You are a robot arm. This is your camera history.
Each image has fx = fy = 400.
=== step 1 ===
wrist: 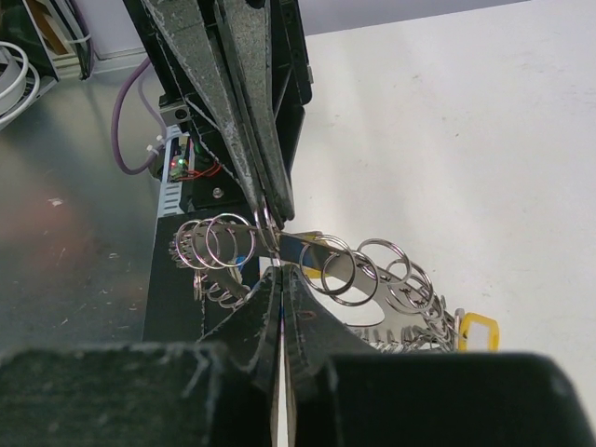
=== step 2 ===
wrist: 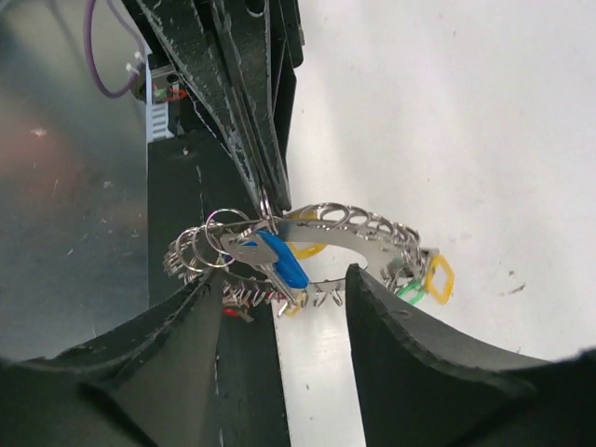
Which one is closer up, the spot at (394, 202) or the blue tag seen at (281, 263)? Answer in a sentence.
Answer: That's the blue tag seen at (281, 263).
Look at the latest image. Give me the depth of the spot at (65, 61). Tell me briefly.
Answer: Depth: 56.6 centimetres.
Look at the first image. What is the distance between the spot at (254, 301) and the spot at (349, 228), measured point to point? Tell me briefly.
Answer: Around 36.6 centimetres.
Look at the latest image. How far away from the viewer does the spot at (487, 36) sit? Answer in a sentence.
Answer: I'd estimate 49.7 centimetres.
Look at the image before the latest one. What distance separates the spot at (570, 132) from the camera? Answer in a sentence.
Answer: It's roughly 52.1 centimetres from the lens.
